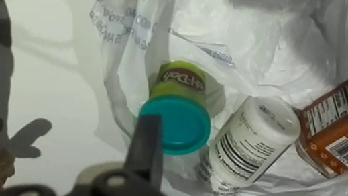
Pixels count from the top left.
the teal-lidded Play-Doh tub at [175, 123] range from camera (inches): 13
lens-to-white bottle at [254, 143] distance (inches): 14
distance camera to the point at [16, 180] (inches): 19
